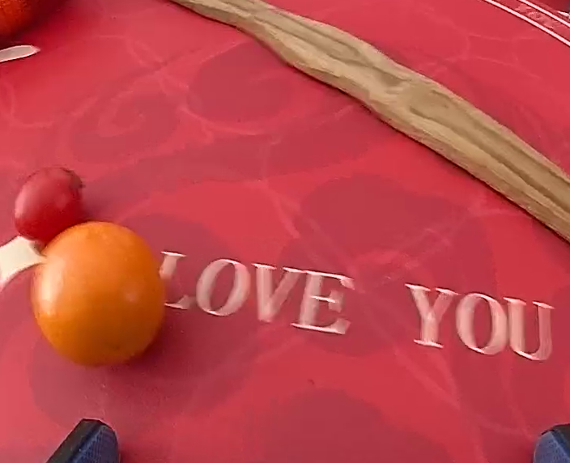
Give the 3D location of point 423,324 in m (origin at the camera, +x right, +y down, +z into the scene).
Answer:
(0.036, 0.024, 0.126)

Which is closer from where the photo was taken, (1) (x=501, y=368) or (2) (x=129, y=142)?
(1) (x=501, y=368)

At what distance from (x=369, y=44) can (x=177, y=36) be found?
0.303ft

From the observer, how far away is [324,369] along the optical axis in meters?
0.12

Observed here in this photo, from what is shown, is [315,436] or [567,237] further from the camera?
[567,237]

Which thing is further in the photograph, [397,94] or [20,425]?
[397,94]

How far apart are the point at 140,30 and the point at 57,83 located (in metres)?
0.05

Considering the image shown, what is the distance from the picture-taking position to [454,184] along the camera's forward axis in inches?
6.18

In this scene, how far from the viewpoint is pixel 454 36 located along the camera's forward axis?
0.22 meters

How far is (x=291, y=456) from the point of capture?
10.7cm

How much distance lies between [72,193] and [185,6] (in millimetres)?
146

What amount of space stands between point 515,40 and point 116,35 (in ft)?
0.66

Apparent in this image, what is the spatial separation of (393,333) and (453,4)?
0.20m

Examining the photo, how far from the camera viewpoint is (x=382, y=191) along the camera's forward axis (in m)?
0.16

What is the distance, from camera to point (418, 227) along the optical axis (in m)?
0.15

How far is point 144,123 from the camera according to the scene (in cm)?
18.7

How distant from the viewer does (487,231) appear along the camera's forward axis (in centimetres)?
14.4

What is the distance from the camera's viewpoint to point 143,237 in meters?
0.15

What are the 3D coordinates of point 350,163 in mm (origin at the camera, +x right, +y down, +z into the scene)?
(22, -23, 165)

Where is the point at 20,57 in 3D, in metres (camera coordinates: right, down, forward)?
(-0.147, -0.099, 0.239)

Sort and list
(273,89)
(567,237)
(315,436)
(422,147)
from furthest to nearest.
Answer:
(273,89)
(422,147)
(567,237)
(315,436)

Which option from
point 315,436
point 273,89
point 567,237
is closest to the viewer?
point 315,436

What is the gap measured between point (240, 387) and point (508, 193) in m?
0.10
